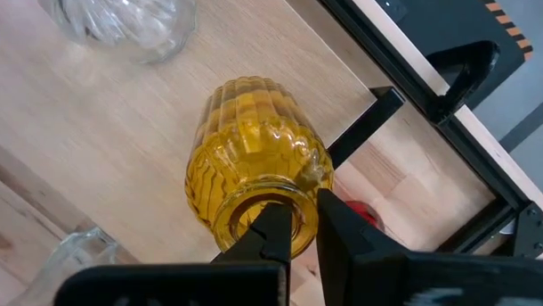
Is the spot at [7, 169] less than 50 centimeters from the camera?
a: No
b: Yes
-> b
how far away is the spot at [118, 197] from the camera in this shot
a: 9.5 centimeters
b: 19.8 centimeters
-> b
Depth of the spot at [528, 236] from the viewer?
a: 71.1 centimeters
b: 34.0 centimeters
-> b
How long would a straight line from the spot at [528, 236] to the spot at [247, 166] be?
a: 15.2 centimeters
b: 40.6 centimeters
c: 24.8 centimeters
-> b
Tell me the distance from the viewpoint to the spot at [434, 201].
a: 147.4 centimeters
b: 72.2 centimeters
c: 300.9 centimeters
d: 35.4 centimeters
-> d
Now find how far the spot at [437, 136] is from the spot at [284, 77].
a: 24.5 centimeters
b: 15.2 centimeters
-> a
What is the true 3D distance from the spot at [434, 201] to the spot at [7, 169]?
a: 52.0 centimeters
b: 81.0 centimeters
-> a
The spot at [437, 136]: less than 20 centimeters from camera?
a: No
b: Yes
-> a
